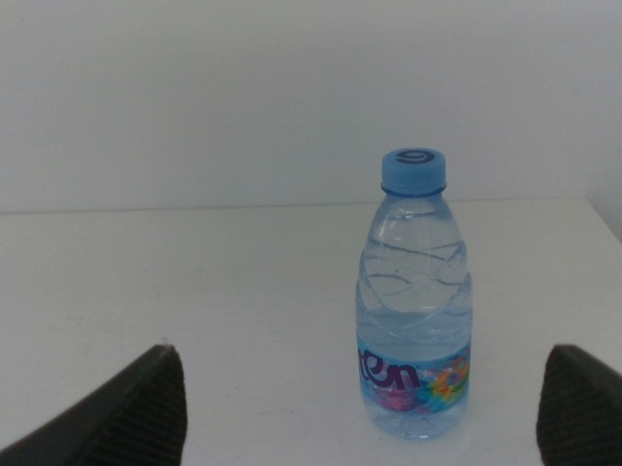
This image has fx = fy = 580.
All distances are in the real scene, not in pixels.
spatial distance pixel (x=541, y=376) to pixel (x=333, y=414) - 0.137 metres
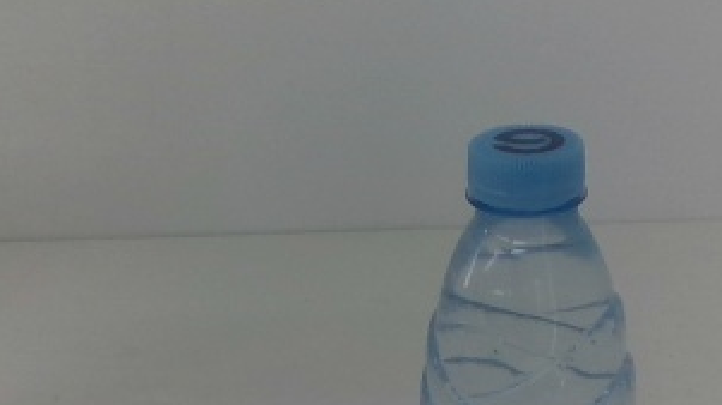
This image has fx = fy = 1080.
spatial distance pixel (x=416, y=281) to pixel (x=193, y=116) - 0.161 metres
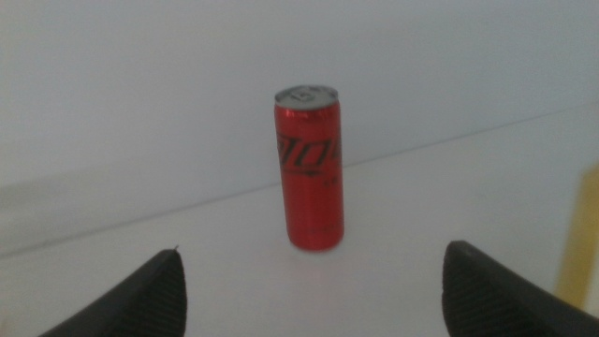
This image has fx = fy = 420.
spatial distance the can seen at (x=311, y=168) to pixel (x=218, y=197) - 0.205 metres
